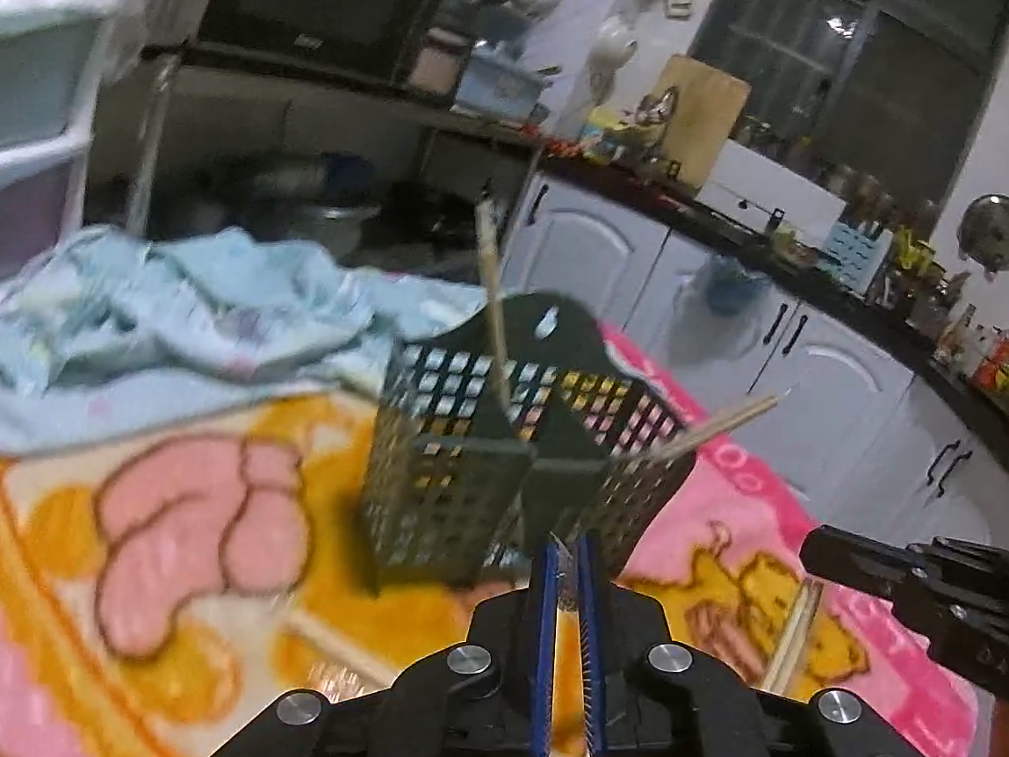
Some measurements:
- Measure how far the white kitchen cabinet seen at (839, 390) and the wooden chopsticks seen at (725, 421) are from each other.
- 1.306 m
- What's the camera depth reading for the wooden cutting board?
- 1.658 m
